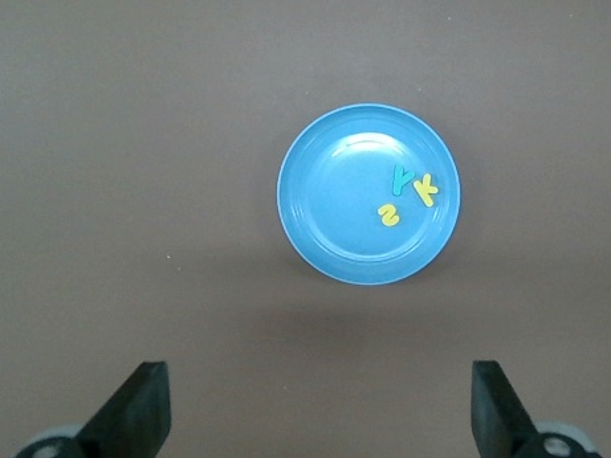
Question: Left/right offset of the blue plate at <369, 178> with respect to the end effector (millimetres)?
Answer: right by 26 millimetres

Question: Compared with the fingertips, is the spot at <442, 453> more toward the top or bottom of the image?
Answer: bottom

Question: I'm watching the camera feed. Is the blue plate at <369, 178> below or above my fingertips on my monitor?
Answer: above

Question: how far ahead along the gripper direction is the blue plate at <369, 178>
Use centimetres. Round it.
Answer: 41 centimetres

